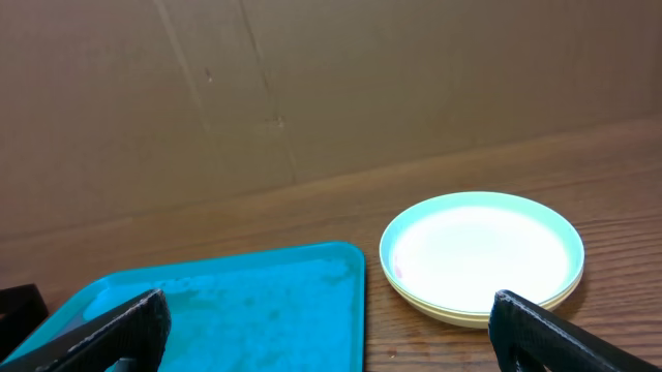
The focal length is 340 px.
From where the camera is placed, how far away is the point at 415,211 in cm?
40.2

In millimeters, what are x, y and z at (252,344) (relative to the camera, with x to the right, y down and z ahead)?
(-72, 154, 322)

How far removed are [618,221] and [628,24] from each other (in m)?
0.345

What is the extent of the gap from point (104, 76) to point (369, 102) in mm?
490

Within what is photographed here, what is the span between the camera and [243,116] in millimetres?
619

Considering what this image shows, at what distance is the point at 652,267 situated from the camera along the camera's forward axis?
0.953ft

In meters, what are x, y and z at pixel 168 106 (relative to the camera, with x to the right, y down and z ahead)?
(-0.300, -0.146, 0.627)

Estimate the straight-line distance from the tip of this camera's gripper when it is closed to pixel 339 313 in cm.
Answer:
25.4

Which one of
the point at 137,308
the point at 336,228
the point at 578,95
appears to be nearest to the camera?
the point at 137,308

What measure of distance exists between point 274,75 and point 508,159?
0.410 metres

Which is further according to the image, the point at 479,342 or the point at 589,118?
the point at 589,118

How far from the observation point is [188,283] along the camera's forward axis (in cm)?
44.3

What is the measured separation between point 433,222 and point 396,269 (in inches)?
3.38

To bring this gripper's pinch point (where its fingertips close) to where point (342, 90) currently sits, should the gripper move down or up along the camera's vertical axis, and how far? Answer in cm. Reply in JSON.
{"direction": "up", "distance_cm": 19.8}

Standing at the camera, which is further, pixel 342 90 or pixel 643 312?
pixel 342 90

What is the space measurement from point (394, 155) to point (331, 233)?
0.225 m

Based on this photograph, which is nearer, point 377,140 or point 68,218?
point 377,140

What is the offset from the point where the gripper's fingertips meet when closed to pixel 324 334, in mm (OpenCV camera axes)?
(-3, 105, 218)

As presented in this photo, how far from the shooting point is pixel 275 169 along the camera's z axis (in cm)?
65.8

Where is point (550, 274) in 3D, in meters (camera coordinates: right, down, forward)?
(0.201, 0.081, 0.300)

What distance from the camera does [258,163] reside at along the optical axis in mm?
657

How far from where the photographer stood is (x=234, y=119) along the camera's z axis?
24.56 inches

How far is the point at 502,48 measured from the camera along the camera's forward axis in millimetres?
526

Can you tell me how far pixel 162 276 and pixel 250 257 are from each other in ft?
0.449

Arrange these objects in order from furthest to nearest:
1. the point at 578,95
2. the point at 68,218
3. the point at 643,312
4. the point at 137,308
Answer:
the point at 68,218, the point at 578,95, the point at 643,312, the point at 137,308

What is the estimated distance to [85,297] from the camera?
462 millimetres

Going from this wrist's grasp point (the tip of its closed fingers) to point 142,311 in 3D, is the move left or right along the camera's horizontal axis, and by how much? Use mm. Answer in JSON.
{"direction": "left", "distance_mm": 46}
